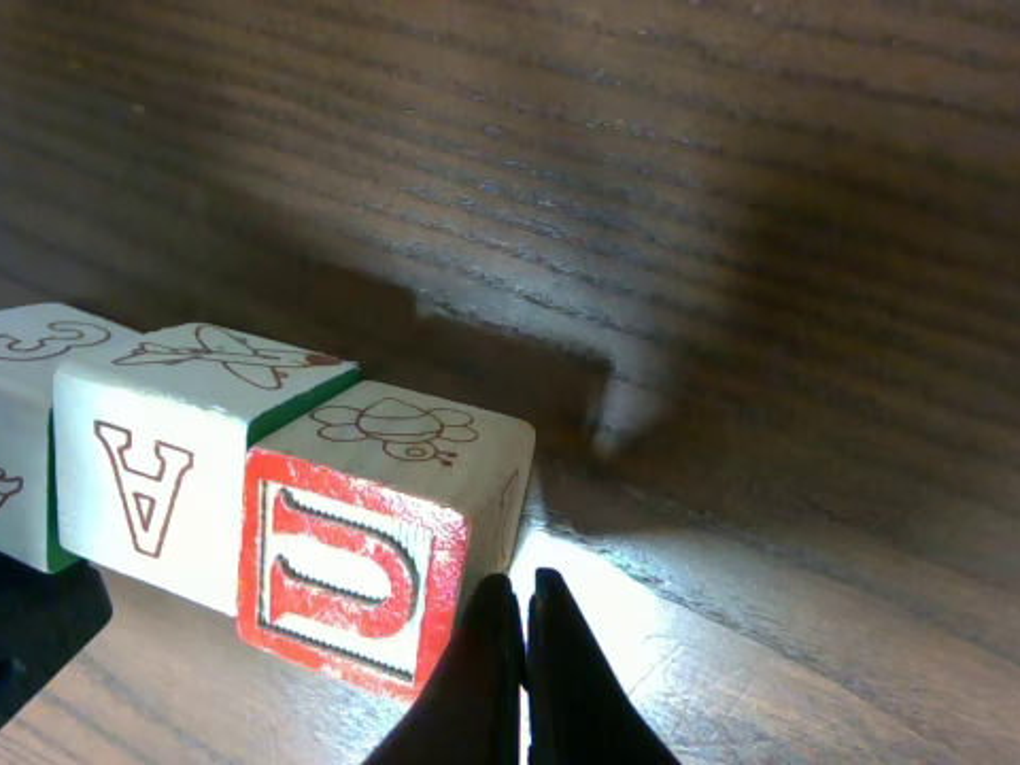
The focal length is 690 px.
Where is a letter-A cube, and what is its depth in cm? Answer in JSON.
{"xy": [171, 400], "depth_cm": 8.5}
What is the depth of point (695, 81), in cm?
8.6
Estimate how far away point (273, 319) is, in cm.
11.2
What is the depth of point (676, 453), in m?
0.099
